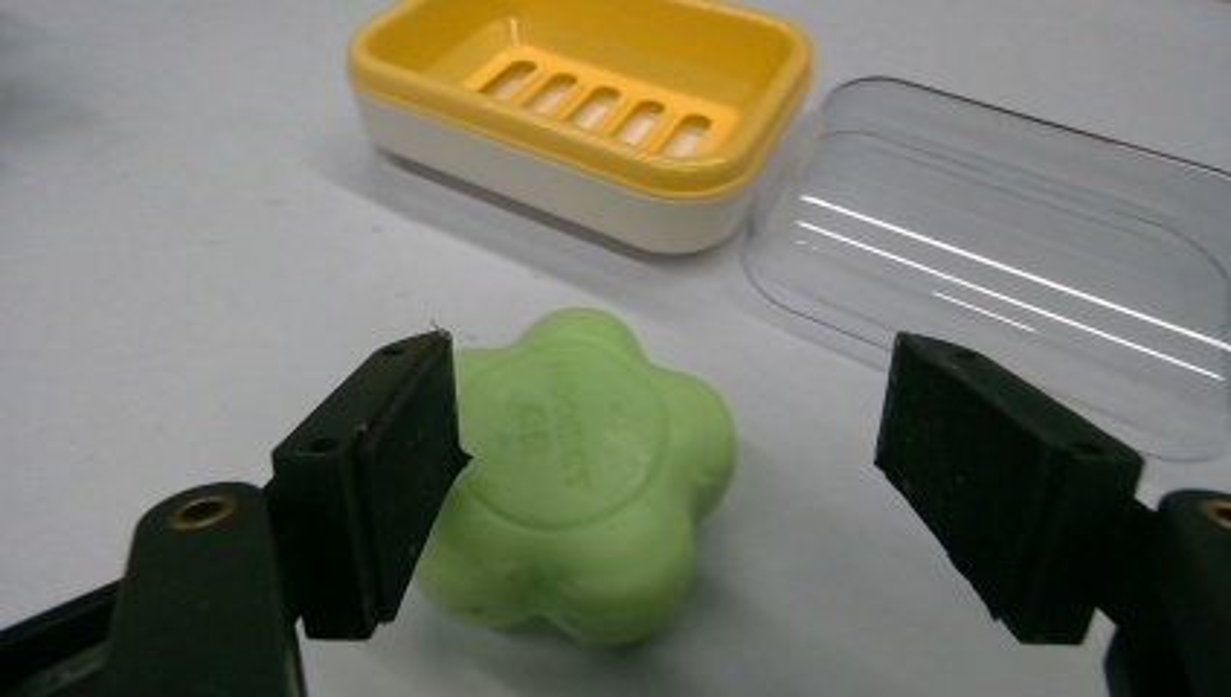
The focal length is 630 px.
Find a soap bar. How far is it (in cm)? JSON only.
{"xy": [590, 466], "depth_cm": 10.7}
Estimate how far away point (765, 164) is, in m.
0.17
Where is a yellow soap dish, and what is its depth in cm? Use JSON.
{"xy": [582, 108], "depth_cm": 22.3}
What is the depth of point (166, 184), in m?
0.20
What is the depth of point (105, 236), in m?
0.19
